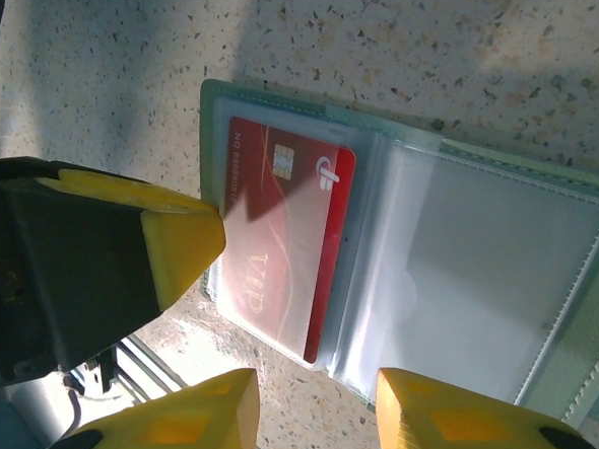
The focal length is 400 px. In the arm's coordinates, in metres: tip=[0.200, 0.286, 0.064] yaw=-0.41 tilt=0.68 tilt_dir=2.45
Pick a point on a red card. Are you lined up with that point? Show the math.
Red card: pixel (289, 227)
Where the gripper would land if lowered vertically: (407, 313)
Error right in the picture ~ -0.043 m
Error up in the picture ~ 0.024 m
Picture right, in the arm's axes = (cos(yaw), sin(yaw)) = (cos(-0.41), sin(-0.41)) = (0.917, -0.399)
Picture up, in the arm's axes = (-sin(yaw), cos(yaw)) = (0.399, 0.917)
Move = error right * picture right + error up * picture up = -0.043 * (0.917, -0.399) + 0.024 * (0.399, 0.917) = (-0.030, 0.039) m
Goal = tip + move = (0.200, 0.286) + (-0.030, 0.039) = (0.170, 0.325) m
Distance to move = sqrt((-0.030)**2 + 0.039**2) = 0.049 m
Lined up (within 0.02 m)? 0.049 >= 0.02, so no
